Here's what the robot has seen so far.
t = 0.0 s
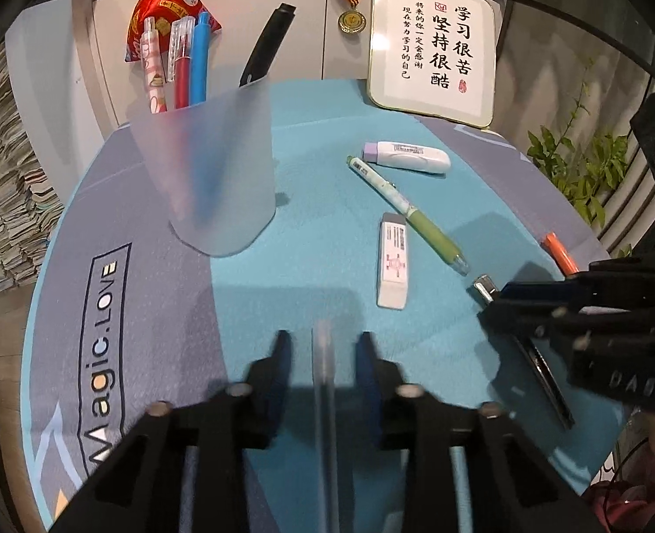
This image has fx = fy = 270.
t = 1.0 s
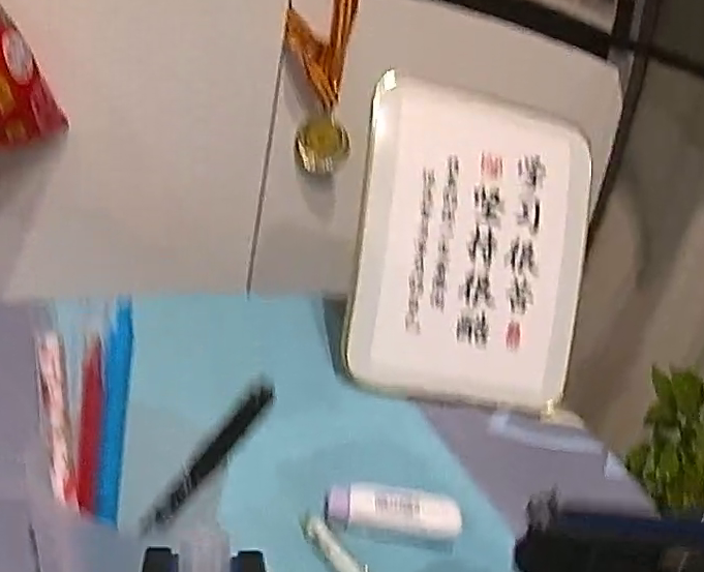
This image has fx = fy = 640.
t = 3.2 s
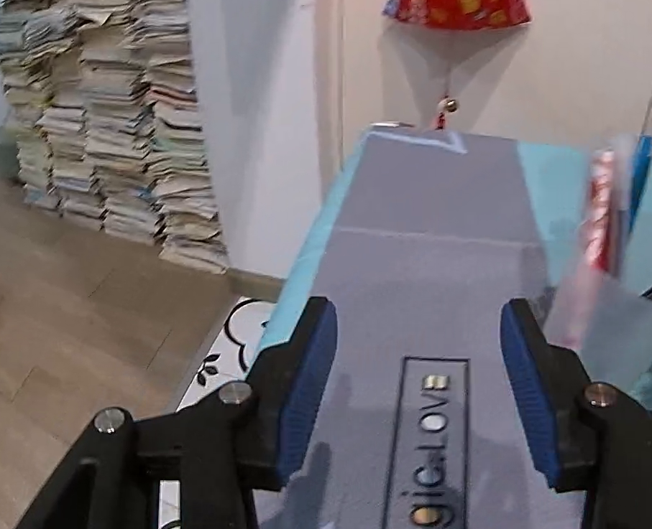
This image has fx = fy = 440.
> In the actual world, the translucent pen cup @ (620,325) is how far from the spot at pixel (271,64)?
approx. 62.4 cm
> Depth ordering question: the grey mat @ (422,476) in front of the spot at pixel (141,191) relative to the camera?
yep
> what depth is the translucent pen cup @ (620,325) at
approx. 16.5 cm
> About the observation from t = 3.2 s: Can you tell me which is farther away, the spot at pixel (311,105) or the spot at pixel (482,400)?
the spot at pixel (311,105)
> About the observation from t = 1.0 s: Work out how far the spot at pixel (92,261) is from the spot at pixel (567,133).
approx. 52.8 cm
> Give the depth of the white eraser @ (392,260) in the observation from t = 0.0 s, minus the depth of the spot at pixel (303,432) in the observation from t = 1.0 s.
-26.2 cm
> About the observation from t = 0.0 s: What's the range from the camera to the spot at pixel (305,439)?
approx. 9.9 cm
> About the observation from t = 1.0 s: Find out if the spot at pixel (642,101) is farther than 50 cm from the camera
yep
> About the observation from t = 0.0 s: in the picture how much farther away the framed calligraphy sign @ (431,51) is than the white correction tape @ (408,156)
approx. 4.8 cm
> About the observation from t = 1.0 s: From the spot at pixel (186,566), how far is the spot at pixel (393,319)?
approx. 38.3 cm
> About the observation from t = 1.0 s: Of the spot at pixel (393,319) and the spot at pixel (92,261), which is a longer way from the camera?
the spot at pixel (92,261)
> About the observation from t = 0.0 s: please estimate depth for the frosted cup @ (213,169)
approx. 11.1 cm
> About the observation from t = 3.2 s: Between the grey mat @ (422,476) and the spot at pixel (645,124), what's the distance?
approx. 67.2 cm
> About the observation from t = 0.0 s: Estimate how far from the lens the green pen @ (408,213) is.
approx. 17.8 cm
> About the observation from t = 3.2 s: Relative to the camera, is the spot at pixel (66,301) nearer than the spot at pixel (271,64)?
nope
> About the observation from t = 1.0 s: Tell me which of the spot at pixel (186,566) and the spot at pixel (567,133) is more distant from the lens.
the spot at pixel (567,133)
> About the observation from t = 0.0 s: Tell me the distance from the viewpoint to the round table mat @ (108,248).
approx. 15.3 cm
